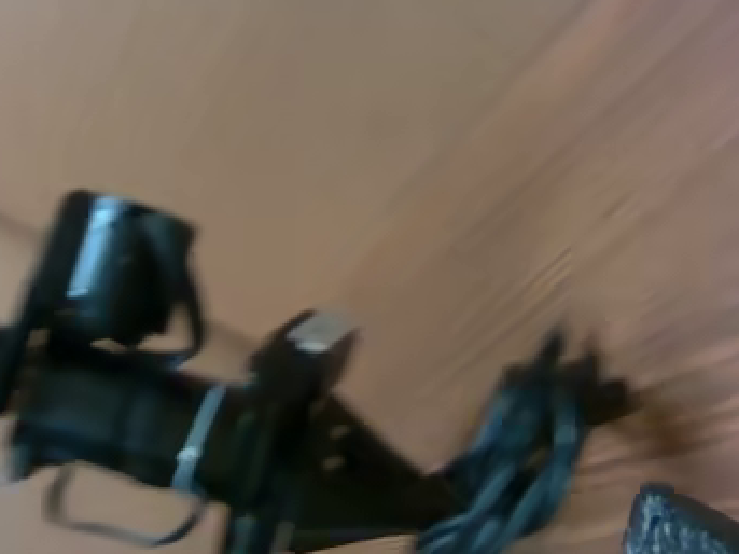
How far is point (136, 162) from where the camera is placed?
869 millimetres

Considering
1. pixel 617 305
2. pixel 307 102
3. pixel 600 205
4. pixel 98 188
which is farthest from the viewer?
pixel 98 188

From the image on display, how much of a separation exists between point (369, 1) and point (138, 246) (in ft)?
1.34

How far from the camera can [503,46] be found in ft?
2.12

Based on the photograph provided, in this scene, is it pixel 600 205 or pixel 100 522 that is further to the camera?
pixel 100 522

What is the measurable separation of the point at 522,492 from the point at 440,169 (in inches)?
17.90

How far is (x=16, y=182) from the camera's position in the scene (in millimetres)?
953

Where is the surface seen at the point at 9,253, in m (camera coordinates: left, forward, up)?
(0.550, 1.011, 0.036)

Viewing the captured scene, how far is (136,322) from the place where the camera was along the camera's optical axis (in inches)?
12.68

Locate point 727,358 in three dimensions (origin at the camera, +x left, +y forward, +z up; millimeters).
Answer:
(-144, 303, -33)

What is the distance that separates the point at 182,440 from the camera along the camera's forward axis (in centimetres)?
31.0

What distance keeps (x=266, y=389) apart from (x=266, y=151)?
54.6 centimetres

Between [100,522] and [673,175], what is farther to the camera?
[100,522]

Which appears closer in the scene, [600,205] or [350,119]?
[600,205]

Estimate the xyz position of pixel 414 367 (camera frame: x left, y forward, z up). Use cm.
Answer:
(-3.4, 56.6, -7.1)

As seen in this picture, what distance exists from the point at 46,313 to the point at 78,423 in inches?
2.08

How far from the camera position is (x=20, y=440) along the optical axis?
306 mm

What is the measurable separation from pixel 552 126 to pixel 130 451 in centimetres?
39.0

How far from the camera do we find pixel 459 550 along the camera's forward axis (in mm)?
330

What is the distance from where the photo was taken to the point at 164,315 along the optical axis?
13.15 inches

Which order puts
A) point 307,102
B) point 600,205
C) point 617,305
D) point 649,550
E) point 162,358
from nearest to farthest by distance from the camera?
point 649,550 → point 162,358 → point 617,305 → point 600,205 → point 307,102

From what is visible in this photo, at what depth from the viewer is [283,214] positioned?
2.910 ft

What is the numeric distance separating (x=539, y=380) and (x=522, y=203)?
0.701ft
